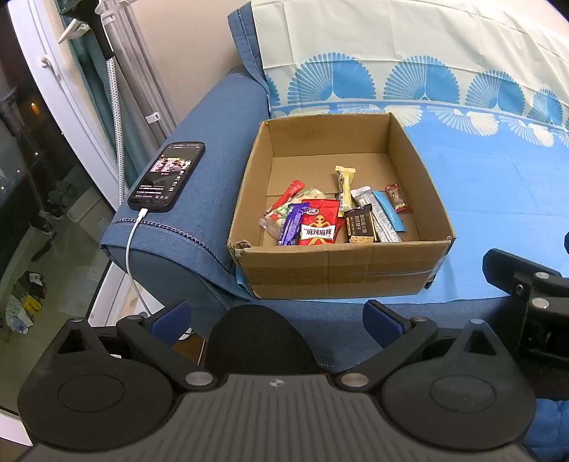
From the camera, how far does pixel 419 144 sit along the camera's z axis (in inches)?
23.28

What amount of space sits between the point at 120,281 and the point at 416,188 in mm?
1183

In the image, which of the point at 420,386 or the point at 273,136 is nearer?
the point at 420,386

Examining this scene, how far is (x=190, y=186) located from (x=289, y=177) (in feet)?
0.77

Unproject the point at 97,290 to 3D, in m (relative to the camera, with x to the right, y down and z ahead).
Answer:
(-0.776, 0.226, 0.928)

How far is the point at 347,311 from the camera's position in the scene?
1.249 feet

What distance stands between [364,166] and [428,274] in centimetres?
29.0

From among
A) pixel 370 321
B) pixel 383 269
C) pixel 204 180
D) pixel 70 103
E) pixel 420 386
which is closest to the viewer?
pixel 420 386

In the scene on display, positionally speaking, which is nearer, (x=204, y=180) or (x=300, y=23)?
(x=204, y=180)

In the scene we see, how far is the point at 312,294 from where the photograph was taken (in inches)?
15.03

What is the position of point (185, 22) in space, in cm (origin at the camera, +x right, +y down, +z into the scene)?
(-35.3, -82.1, 70.6)

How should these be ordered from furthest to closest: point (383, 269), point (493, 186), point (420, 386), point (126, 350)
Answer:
point (493, 186) > point (383, 269) > point (126, 350) > point (420, 386)

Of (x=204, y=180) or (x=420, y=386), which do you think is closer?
(x=420, y=386)

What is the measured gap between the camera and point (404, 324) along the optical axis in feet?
0.31

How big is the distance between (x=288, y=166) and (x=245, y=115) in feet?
0.53

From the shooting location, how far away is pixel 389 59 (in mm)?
609

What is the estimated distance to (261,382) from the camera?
5.8 cm

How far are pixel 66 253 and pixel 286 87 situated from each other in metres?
1.25

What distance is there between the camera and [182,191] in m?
0.37

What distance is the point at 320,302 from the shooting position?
39.1cm

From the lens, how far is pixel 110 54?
20.10 inches

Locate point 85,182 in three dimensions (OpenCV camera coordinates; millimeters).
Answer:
(-876, -253, 946)

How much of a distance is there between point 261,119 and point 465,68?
690 mm
